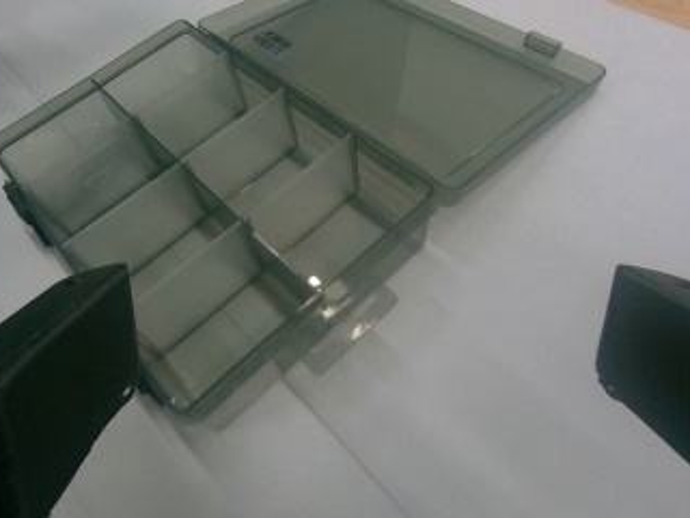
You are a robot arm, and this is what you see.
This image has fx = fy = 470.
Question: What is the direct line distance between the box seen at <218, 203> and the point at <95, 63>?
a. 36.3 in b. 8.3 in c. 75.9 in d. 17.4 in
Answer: b

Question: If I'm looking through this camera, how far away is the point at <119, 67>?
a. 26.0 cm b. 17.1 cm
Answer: a

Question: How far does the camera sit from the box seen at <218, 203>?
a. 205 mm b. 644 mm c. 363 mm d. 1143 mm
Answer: a

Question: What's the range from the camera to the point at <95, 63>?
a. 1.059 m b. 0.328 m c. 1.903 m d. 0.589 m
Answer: b

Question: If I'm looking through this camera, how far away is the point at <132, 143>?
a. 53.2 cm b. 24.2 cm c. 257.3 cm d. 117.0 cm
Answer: b

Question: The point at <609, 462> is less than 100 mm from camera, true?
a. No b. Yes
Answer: a

